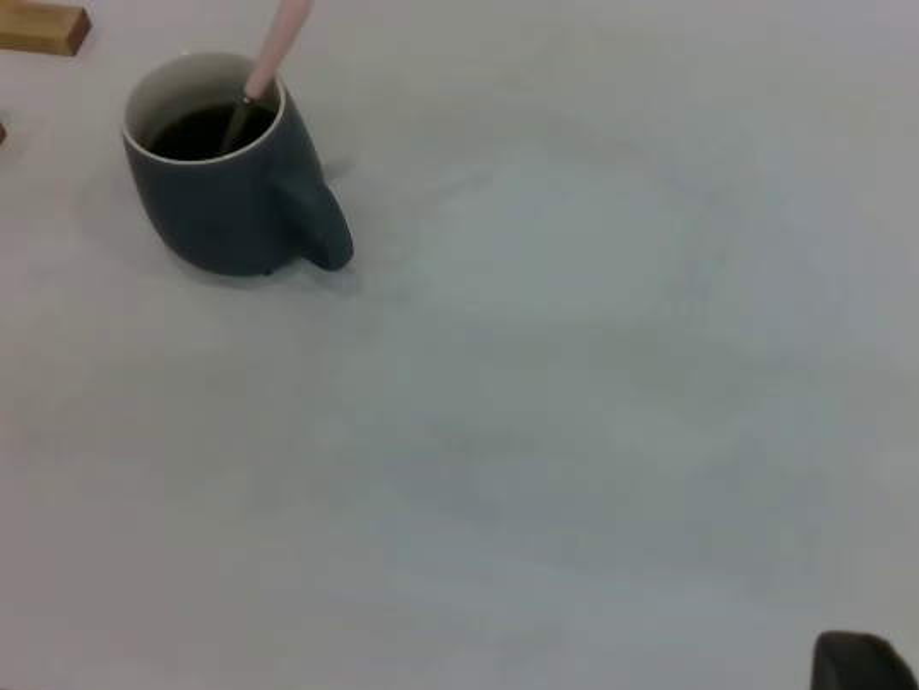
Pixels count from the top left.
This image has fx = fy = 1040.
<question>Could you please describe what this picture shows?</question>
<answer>A dark mug with a pink-handled utensil in it stands on a pale grey surface, with pieces of wood at the left edge and a black object in the bottom right corner.</answer>
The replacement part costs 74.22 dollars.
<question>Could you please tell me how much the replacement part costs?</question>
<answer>74.22 dollars</answer>
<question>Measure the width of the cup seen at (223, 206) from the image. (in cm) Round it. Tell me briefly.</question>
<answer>Close to 9 cm.</answer>
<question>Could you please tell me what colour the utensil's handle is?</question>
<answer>The utensil's handle is pink.</answer>
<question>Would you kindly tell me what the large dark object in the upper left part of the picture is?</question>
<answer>A mug</answer>
